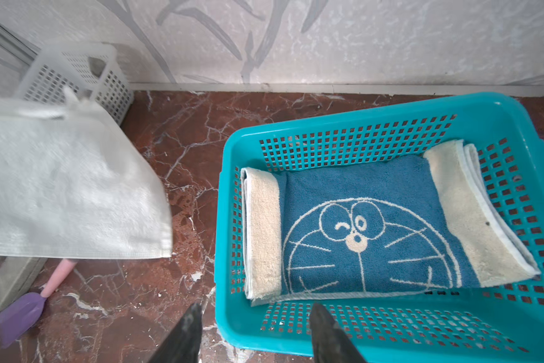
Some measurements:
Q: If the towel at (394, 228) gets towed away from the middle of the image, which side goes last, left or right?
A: Left.
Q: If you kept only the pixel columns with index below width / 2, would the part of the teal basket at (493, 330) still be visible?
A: No.
